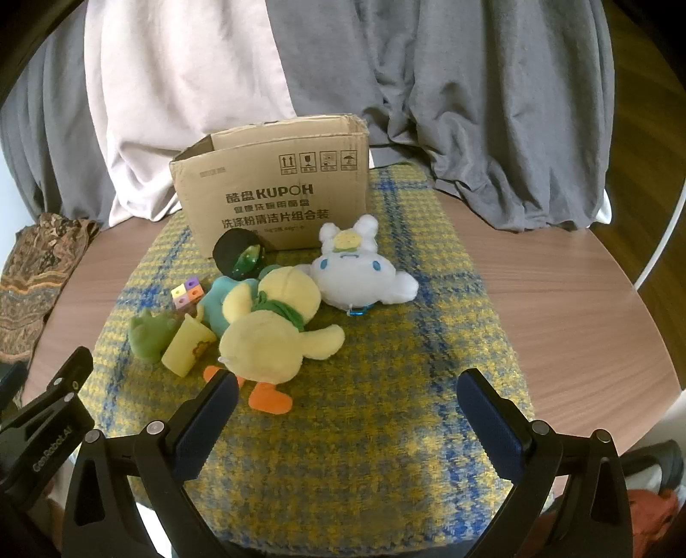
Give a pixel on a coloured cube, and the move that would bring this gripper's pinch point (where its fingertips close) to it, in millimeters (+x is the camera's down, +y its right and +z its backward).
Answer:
(191,294), offset (-37, -184, -145)

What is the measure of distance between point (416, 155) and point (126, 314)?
0.65 metres

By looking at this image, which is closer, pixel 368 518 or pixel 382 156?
pixel 368 518

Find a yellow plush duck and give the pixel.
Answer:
(275, 334)

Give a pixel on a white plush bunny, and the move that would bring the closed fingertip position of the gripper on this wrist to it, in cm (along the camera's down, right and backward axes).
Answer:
(356, 270), offset (-5.9, 0.7, -11.3)

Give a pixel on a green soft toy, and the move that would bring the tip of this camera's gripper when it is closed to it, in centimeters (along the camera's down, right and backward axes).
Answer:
(150,334), offset (0.4, -20.3, -8.6)

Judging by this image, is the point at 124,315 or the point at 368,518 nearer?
the point at 368,518

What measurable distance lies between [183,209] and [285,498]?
32.9cm

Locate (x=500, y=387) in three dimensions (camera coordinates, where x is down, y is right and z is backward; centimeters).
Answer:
(8.7, 14.4, -20.8)

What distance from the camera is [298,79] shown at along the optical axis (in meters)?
0.39

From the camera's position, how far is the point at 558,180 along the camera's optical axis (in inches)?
14.34

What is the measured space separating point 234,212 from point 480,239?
354mm

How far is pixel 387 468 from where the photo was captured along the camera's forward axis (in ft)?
0.56

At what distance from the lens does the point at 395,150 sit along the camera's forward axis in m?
0.53

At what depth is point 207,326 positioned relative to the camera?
0.811 ft

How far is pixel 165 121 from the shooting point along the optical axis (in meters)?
0.33

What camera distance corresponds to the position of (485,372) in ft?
0.72

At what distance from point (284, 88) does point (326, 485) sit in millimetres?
639

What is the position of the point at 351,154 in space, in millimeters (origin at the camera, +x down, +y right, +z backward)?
(-147, 4, -251)

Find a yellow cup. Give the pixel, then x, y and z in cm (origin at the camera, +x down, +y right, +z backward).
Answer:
(186, 344), at (4.8, -15.3, -21.7)

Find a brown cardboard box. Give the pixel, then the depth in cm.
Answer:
[278,193], 27.9 cm

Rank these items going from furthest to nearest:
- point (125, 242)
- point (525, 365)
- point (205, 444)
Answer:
point (125, 242)
point (525, 365)
point (205, 444)

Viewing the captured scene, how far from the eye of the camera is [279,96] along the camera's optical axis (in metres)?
0.43
